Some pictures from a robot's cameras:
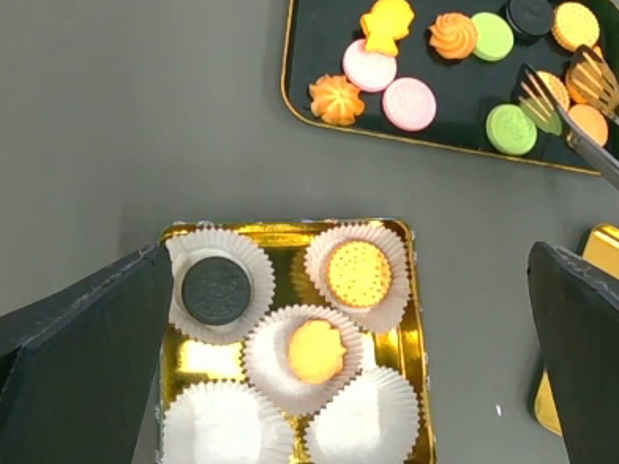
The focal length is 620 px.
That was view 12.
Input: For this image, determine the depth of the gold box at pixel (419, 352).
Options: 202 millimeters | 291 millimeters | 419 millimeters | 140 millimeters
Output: 419 millimeters
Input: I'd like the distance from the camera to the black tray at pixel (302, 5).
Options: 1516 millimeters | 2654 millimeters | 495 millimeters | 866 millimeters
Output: 495 millimeters
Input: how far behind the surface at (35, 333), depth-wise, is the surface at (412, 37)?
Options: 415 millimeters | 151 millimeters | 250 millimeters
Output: 415 millimeters
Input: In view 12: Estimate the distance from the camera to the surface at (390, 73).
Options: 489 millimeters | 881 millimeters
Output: 489 millimeters
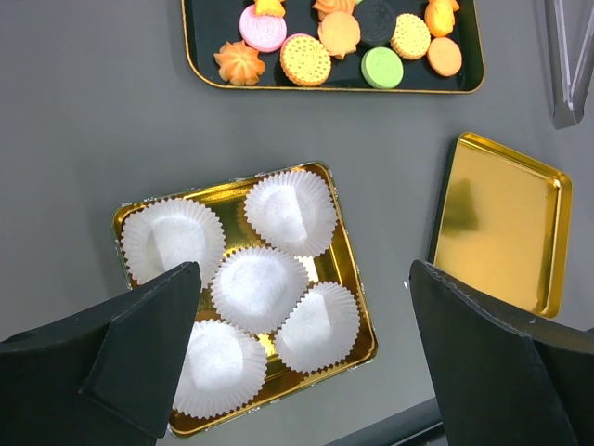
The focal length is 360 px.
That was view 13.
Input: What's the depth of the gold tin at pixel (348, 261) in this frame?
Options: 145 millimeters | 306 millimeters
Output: 306 millimeters
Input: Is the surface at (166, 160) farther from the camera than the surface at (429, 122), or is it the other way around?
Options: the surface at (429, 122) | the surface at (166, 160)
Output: the surface at (429, 122)
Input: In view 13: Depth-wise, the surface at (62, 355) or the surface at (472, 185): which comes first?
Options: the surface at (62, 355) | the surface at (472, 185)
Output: the surface at (62, 355)
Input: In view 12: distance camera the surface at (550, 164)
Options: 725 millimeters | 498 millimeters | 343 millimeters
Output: 498 millimeters
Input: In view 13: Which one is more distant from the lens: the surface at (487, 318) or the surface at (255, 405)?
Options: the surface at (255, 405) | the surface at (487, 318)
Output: the surface at (255, 405)
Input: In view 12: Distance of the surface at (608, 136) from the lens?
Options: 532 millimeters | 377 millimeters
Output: 532 millimeters
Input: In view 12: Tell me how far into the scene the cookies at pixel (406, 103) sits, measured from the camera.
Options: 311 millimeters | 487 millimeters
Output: 487 millimeters
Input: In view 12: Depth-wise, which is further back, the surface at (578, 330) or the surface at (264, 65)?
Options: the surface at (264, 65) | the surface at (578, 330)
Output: the surface at (264, 65)
